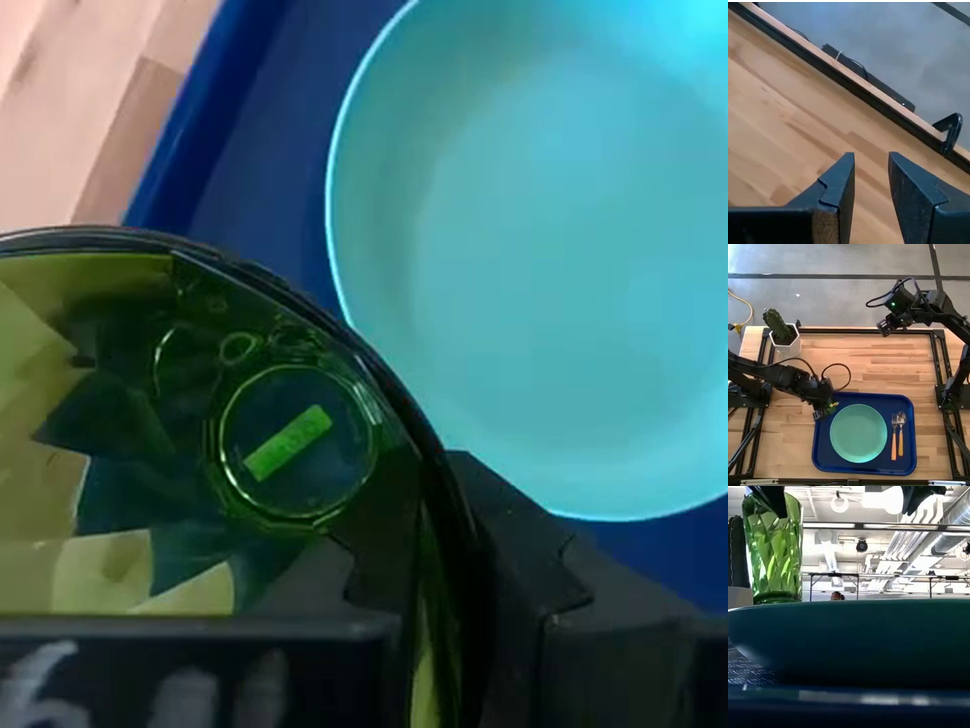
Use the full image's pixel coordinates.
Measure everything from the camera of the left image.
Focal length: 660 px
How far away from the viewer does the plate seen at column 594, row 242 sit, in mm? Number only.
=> 317
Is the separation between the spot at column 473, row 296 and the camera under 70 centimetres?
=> yes
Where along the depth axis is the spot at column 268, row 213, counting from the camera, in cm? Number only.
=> 29.3
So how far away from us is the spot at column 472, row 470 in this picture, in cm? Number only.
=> 9.7
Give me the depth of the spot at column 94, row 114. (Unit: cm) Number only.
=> 28.3
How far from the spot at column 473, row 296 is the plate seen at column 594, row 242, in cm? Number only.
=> 6.8
